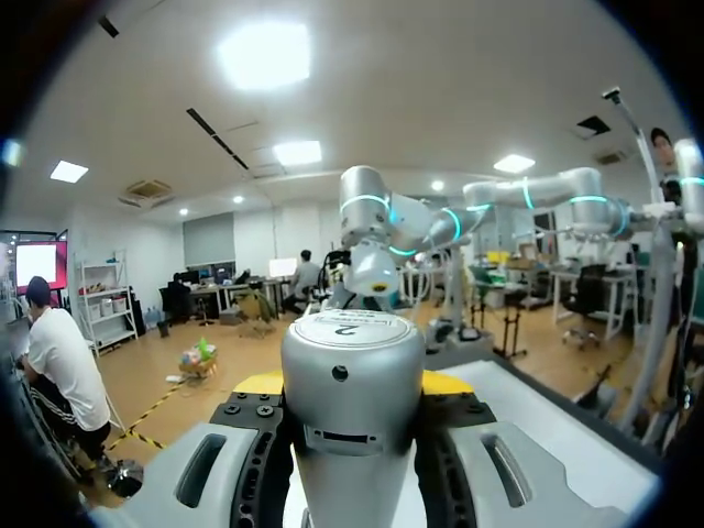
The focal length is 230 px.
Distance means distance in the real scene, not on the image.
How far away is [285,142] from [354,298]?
2866mm

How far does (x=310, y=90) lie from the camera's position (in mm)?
1599

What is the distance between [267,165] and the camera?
311.0 cm

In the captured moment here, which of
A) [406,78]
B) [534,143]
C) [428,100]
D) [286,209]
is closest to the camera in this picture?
[406,78]

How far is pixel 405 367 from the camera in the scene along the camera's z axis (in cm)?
6.5

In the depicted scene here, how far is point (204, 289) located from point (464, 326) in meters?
4.868

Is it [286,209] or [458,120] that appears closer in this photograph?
[458,120]

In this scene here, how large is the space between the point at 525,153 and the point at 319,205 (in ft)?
13.446

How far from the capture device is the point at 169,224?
13.591 feet

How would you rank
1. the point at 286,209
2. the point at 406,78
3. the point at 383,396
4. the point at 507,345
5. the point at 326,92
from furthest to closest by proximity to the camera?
the point at 286,209 → the point at 507,345 → the point at 326,92 → the point at 406,78 → the point at 383,396

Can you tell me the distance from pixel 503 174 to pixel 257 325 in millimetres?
5570

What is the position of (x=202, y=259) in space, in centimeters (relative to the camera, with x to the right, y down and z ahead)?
(-354.3, -30.3, 449.0)

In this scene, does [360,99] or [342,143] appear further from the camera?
[342,143]

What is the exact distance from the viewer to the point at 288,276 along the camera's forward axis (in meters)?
4.562

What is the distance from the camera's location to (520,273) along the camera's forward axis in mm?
3599

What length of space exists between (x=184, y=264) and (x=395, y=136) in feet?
17.302

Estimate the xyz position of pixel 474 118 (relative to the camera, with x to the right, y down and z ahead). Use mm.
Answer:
(1358, -1792, 2021)

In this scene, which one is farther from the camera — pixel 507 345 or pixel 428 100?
pixel 507 345

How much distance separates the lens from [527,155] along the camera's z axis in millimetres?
2694

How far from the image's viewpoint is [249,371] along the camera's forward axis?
216.0cm

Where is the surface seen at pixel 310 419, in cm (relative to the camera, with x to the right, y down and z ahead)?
(-1.5, 4.9, 6.5)

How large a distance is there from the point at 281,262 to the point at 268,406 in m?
4.712

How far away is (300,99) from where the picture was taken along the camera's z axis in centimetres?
171.0
